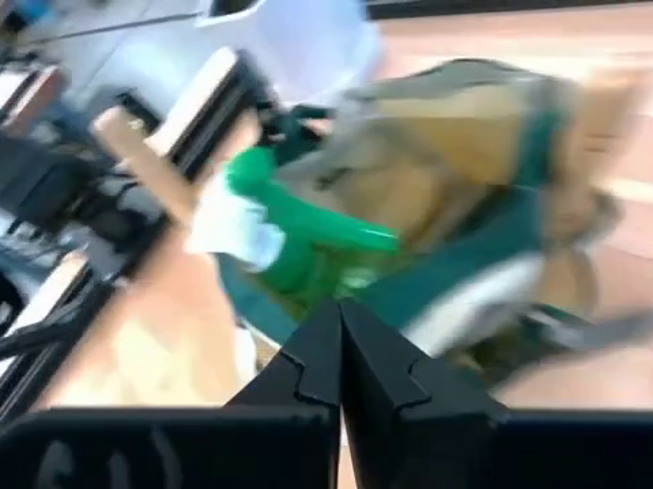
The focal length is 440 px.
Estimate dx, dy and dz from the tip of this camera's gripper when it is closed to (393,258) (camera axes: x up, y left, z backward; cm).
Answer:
(1.3, -2.1, -5.9)

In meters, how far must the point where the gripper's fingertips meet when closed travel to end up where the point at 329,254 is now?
0.060

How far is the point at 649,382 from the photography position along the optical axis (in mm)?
221

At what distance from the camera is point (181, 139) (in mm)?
588

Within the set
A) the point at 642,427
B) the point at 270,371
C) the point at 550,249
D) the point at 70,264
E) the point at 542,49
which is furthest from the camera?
the point at 70,264

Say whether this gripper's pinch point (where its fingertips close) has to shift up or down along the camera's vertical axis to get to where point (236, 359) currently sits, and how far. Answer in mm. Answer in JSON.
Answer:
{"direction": "down", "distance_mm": 79}

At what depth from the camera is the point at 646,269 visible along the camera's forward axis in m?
0.245

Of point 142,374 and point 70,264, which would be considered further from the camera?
point 70,264

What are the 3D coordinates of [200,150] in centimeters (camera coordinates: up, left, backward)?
(11.9, 15.9, -54.7)

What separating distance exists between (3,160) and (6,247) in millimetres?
1435

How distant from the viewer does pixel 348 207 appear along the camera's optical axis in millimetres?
179

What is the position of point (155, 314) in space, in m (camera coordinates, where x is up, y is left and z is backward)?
(-0.074, 0.181, -0.456)

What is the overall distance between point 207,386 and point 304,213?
26.3 centimetres

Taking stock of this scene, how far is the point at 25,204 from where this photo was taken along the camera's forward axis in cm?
42.9

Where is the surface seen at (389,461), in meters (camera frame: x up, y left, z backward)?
(-0.033, -0.009, -0.067)

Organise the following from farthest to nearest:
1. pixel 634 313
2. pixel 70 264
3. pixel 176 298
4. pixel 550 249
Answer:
pixel 70 264 > pixel 176 298 > pixel 634 313 > pixel 550 249

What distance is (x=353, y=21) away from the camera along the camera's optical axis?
0.424 metres

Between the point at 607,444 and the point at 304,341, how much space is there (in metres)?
0.050

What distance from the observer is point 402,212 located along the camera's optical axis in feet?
0.571

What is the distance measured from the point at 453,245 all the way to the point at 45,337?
511 millimetres

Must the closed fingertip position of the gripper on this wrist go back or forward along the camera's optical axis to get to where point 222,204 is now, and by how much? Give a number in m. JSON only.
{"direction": "forward", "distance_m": 0.043}

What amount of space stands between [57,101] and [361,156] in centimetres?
169.4

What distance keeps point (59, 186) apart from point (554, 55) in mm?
475

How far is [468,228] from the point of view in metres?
0.164

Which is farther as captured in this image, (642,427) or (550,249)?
(550,249)

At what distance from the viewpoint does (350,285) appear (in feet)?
0.554

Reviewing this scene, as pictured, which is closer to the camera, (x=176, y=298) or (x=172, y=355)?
(x=172, y=355)
